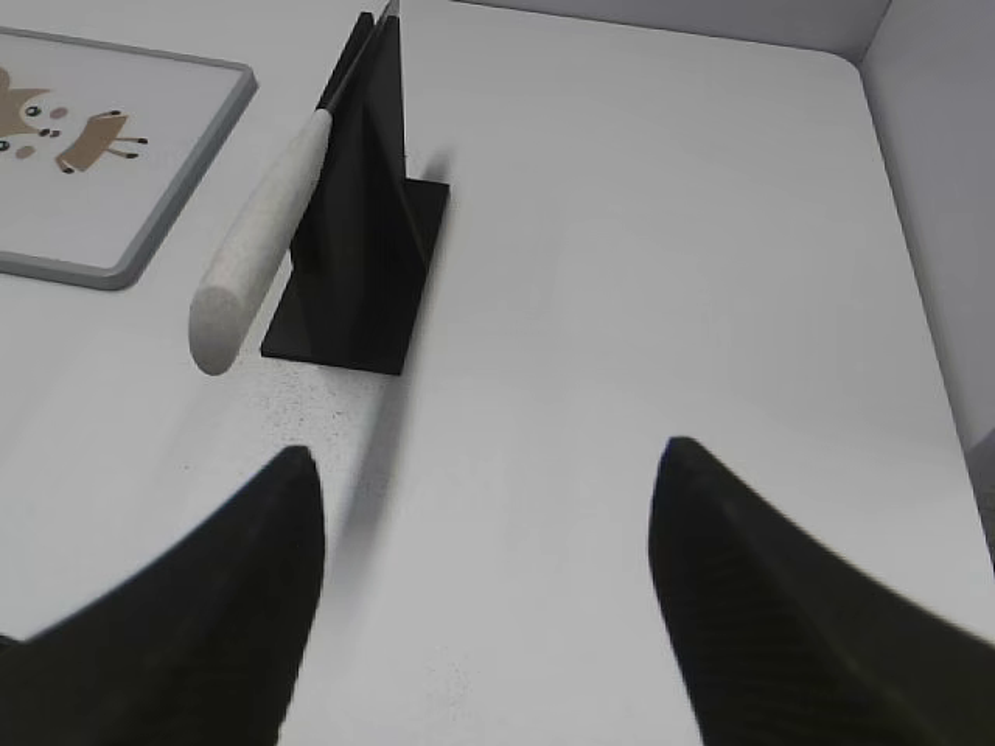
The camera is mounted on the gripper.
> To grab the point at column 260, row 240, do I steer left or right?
Left.
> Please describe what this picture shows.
The picture shows a white surface with a black stand supporting a long object with a pale, thick end, beside a grey-edged white board bearing a cartoon animal, with two dark gripper fingers in the foreground.
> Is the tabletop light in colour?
Yes, it is white.
